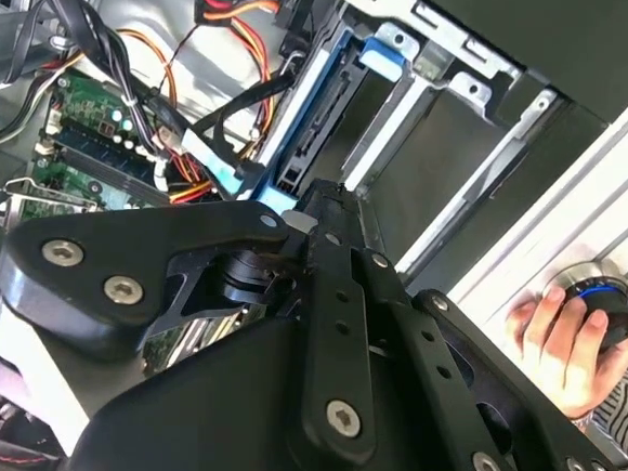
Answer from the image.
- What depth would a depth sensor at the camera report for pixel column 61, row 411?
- approx. 6.2 cm
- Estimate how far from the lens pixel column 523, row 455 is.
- approx. 8.9 cm
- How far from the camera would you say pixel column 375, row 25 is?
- approx. 16.0 cm
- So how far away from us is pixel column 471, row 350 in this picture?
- approx. 10.7 cm
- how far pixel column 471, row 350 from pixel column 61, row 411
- approx. 8.9 cm
